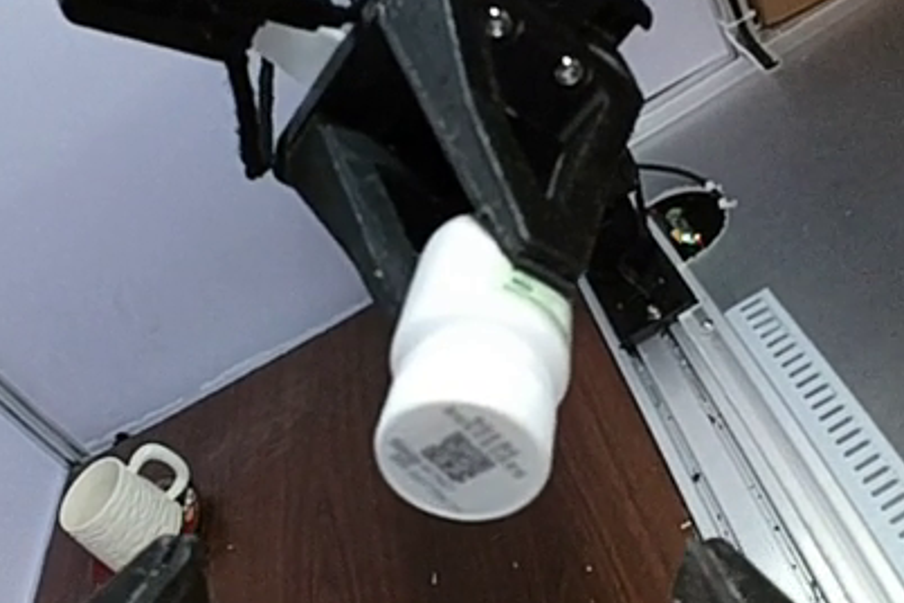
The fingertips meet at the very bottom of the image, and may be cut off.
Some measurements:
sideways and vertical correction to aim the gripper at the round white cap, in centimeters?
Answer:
right: 0.4, up: 1.9
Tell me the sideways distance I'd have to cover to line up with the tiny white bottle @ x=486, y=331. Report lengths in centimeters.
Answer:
right: 0.6
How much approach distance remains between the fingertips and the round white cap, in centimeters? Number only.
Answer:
1.5
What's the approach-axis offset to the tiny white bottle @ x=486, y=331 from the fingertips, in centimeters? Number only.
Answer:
2.9
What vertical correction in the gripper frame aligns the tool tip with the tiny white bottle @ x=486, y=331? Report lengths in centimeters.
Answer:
up: 2.2
